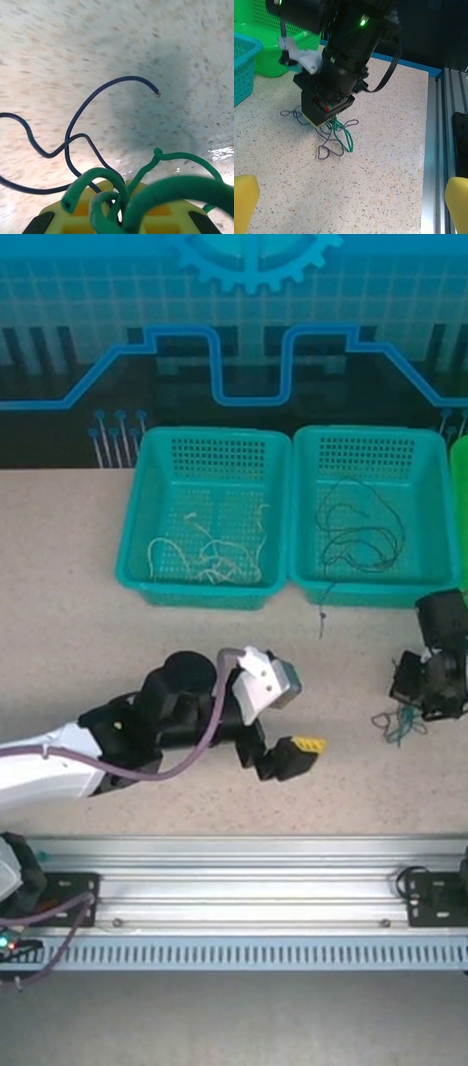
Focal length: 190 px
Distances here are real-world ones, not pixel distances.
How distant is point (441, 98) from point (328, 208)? 394 mm
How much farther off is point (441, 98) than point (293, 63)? 215 mm
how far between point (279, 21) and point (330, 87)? 479 mm
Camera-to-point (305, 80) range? 244 mm
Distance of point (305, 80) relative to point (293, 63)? 54 mm
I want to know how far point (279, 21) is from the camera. 591 mm
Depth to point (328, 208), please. 261 mm
